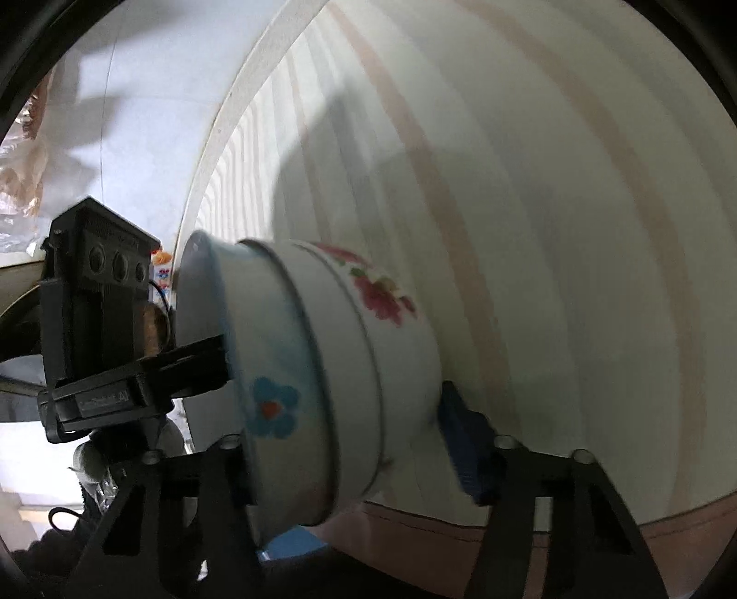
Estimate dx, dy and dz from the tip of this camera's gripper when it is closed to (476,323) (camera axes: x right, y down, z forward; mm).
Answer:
(43, -34, -16)

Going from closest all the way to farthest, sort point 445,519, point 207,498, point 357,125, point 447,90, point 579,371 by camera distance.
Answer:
1. point 207,498
2. point 579,371
3. point 447,90
4. point 445,519
5. point 357,125

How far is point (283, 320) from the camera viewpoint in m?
0.075

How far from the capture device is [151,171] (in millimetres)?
337

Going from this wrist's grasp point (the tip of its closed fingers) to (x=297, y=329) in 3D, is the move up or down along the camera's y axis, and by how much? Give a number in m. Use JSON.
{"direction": "up", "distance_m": 0.033}

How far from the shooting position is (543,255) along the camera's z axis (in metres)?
0.090

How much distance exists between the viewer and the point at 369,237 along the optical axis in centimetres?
15.4

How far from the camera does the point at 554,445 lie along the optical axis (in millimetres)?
89

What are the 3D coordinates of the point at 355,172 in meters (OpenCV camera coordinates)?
(-0.009, -0.089, 0.158)

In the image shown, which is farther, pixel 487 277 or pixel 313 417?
pixel 487 277

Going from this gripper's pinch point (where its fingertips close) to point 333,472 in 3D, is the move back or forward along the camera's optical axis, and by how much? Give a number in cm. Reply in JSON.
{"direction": "back", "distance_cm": 5.0}

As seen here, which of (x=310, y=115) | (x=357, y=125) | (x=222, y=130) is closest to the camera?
(x=357, y=125)

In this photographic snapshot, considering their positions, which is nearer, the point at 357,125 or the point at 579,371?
the point at 579,371

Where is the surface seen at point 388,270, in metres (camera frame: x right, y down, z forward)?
(0.010, -0.024, 0.146)

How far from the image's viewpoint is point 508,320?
0.338 feet

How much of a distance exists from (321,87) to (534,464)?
278mm

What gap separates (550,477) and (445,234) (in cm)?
10.5

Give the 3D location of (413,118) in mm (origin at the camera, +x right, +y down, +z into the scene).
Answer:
(23, -106, 123)

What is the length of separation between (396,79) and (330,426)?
185 millimetres

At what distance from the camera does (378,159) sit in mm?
144

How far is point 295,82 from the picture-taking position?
0.209m

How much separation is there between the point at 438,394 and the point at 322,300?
0.203 ft

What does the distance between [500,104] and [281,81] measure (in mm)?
278

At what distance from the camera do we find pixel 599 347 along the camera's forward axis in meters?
0.076

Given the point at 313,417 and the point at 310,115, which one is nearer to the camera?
the point at 313,417

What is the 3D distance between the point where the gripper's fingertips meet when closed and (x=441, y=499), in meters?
0.075

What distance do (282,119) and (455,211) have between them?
0.752 ft
